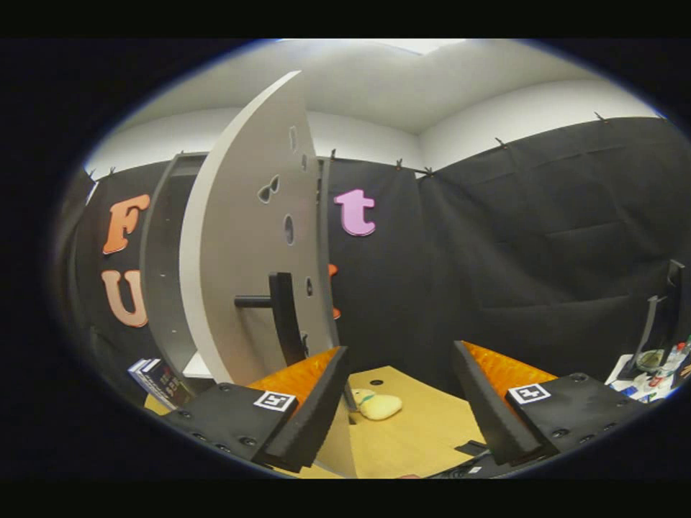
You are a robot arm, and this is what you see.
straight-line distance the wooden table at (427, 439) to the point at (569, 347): 688 millimetres
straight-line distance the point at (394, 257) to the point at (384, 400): 790 millimetres
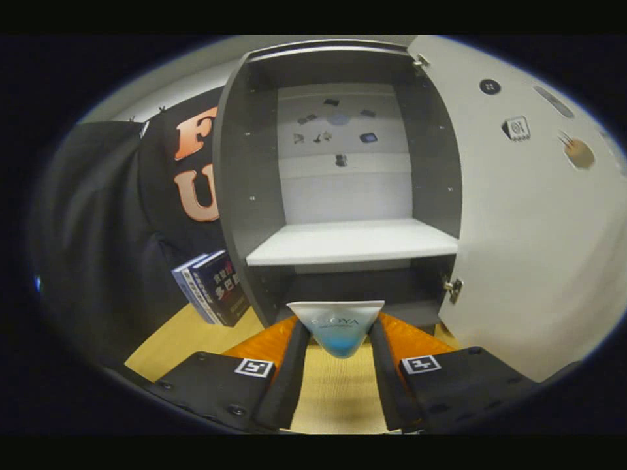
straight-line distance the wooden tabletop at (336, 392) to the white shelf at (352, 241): 348 millimetres
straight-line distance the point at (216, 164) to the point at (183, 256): 916 millimetres
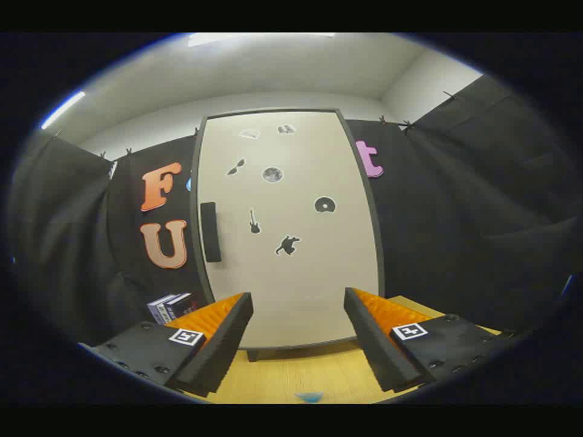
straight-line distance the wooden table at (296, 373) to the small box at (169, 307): 452 millimetres
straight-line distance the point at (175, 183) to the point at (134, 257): 541 millimetres
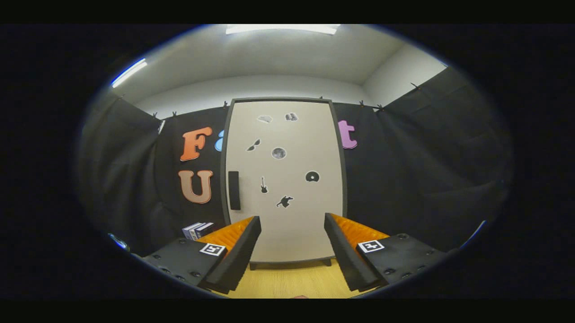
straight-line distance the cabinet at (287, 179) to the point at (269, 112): 280 millimetres
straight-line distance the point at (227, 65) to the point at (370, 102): 2588 millimetres
